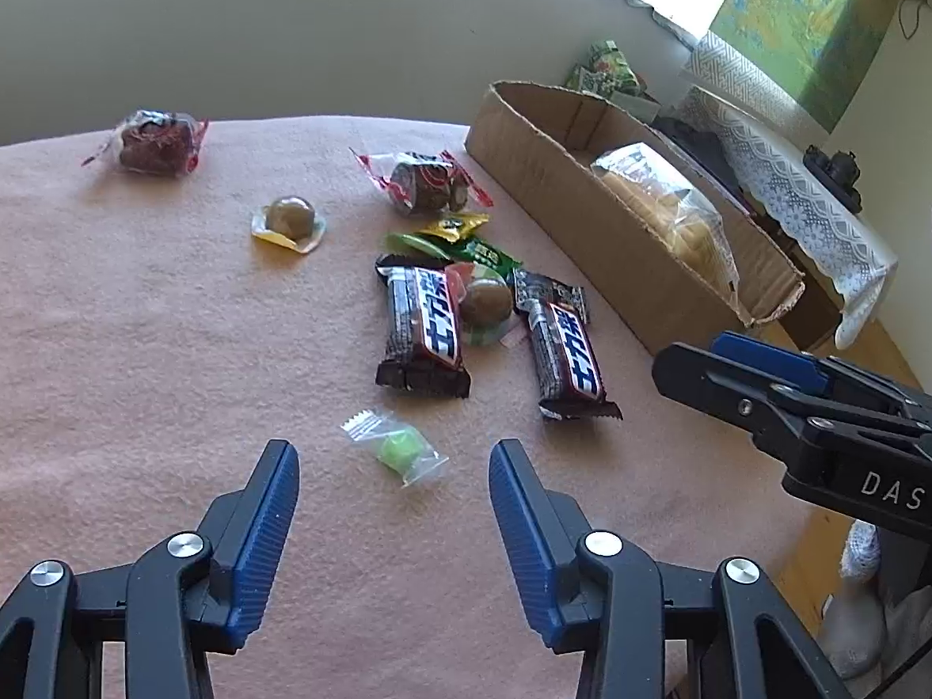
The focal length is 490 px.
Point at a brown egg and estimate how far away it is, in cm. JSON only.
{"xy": [291, 215], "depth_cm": 24.9}
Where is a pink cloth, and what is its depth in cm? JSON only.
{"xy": [28, 355], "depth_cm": 16.4}
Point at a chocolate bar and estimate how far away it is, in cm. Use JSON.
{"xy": [424, 344], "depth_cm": 20.3}
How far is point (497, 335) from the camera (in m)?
0.244
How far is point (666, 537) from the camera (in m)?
0.186
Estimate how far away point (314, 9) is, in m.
0.600
